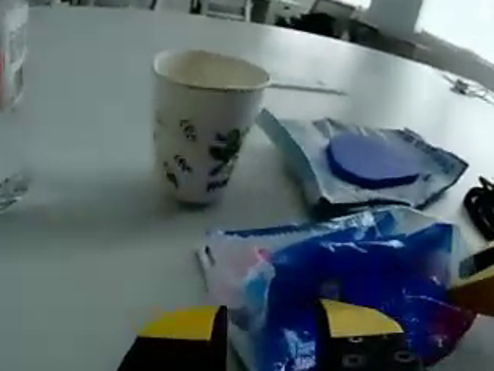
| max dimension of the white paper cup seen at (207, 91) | 95 millimeters |
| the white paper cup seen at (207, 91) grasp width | 53 millimeters |
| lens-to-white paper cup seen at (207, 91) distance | 159 millimeters |
